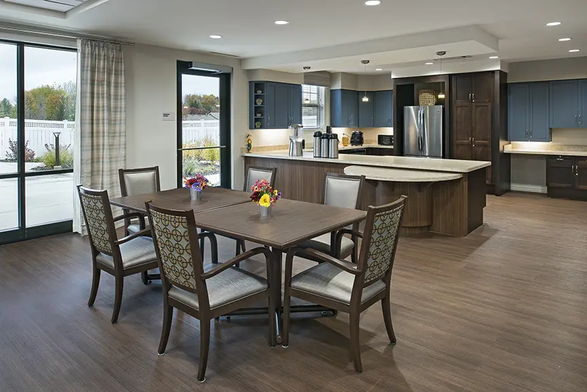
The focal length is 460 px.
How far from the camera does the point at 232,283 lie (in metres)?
2.75

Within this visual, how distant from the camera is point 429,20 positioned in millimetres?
4996

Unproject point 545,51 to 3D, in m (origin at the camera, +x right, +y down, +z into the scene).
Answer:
(4.13, -2.36, 7.56)

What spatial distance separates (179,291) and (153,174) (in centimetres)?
233

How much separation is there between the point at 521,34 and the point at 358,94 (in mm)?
4921

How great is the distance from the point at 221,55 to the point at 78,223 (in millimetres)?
3468

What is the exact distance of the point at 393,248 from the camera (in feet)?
9.21

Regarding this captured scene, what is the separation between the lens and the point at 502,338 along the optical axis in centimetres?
298

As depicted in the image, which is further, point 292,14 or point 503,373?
point 292,14

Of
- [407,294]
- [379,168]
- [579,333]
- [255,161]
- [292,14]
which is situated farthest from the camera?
[255,161]

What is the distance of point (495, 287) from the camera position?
12.9ft

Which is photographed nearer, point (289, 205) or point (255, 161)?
point (289, 205)

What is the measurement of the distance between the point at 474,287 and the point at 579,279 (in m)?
1.02

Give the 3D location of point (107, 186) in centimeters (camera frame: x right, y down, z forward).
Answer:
(-242, -12, 598)

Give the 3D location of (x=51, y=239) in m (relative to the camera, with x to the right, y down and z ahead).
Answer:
(-2.94, 0.53, 5.60)

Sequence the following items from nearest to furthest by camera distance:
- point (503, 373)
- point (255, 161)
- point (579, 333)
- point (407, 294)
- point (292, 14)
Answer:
1. point (503, 373)
2. point (579, 333)
3. point (407, 294)
4. point (292, 14)
5. point (255, 161)

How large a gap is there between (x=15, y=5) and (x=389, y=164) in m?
4.56

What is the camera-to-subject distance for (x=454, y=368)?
2619 mm

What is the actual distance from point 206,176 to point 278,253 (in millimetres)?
4938

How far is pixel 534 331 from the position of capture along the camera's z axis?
308 centimetres

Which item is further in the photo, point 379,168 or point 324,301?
point 379,168

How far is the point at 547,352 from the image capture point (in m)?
2.80

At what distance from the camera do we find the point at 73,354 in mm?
2791
